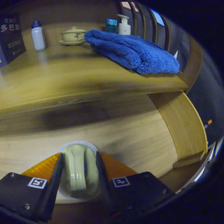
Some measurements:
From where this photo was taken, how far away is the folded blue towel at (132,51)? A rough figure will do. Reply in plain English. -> About 11 cm from the camera.
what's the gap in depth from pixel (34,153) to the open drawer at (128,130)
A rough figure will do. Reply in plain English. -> Around 8 cm, I think.
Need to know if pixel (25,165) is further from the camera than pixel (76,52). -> no
